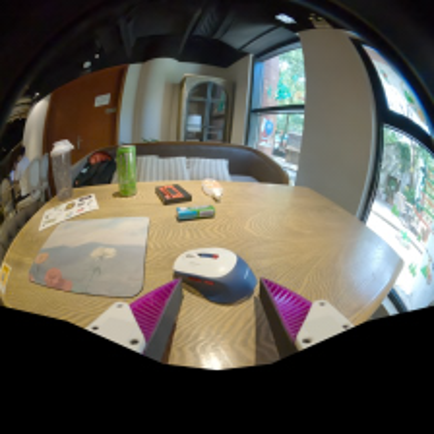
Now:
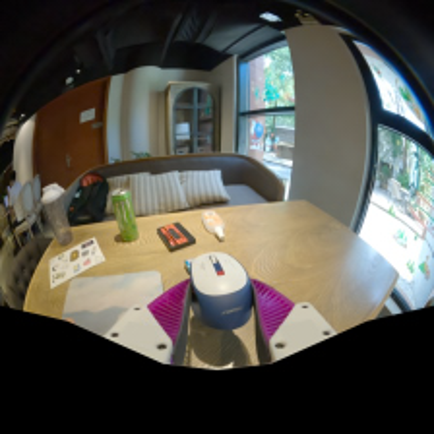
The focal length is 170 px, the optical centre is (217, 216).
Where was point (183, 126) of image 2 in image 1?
[195, 119]
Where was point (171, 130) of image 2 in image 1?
[183, 121]
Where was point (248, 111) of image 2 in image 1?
[260, 108]
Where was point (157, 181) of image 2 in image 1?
[164, 163]
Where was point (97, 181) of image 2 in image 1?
[105, 159]
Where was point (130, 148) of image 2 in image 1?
[141, 135]
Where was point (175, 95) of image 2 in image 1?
[190, 88]
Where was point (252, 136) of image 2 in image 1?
[262, 133]
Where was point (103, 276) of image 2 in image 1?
[92, 219]
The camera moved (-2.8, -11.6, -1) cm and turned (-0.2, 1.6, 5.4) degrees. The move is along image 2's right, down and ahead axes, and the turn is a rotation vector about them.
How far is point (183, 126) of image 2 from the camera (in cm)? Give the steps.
Match in image 1: (195, 119)
Lens distortion: too large to triangulate
Estimated depth ≈ 233.9 cm
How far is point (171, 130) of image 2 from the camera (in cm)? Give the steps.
Match in image 1: (183, 121)
Lens distortion: too large to triangulate
Estimated depth ≈ 230.0 cm
